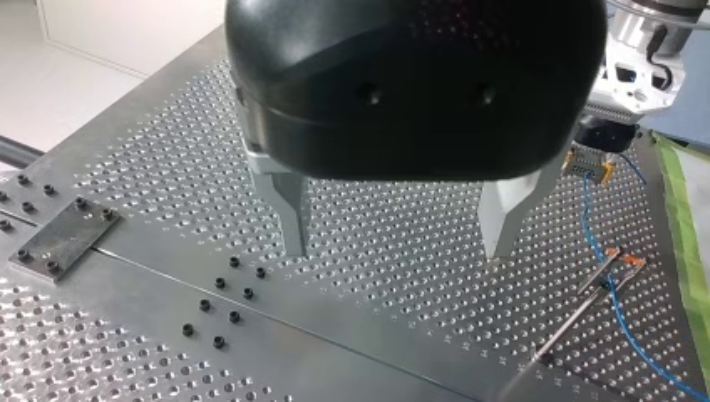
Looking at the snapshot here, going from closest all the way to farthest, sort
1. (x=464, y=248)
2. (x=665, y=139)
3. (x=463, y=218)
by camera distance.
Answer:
(x=464, y=248) → (x=463, y=218) → (x=665, y=139)

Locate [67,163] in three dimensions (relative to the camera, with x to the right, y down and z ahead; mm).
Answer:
(-330, -60, 576)

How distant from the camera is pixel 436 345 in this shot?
52.0 centimetres

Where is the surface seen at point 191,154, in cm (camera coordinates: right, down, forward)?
(-21.1, -7.7, 63.7)

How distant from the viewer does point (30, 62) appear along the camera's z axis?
6.127 feet

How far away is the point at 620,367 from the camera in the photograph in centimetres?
55.8

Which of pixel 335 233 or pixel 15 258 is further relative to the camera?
pixel 335 233

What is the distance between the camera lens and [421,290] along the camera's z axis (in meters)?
0.568

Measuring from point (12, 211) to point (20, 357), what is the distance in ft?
0.560

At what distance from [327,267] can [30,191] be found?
32.0cm

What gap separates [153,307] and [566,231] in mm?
536

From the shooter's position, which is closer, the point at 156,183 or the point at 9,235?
the point at 9,235

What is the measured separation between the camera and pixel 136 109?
2.209 ft

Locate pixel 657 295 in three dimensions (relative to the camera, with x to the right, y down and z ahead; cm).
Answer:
(38.1, 10.1, 65.6)

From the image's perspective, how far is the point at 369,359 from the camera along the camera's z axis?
0.490 m

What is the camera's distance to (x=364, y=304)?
0.536m

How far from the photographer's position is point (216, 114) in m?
0.709

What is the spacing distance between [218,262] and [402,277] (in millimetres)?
202

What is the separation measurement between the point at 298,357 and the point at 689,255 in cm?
59.8

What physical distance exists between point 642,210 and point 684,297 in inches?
6.76

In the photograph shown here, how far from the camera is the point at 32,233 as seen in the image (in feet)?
1.635

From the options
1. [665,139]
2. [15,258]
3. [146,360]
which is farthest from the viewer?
[665,139]

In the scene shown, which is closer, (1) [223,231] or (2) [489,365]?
(2) [489,365]
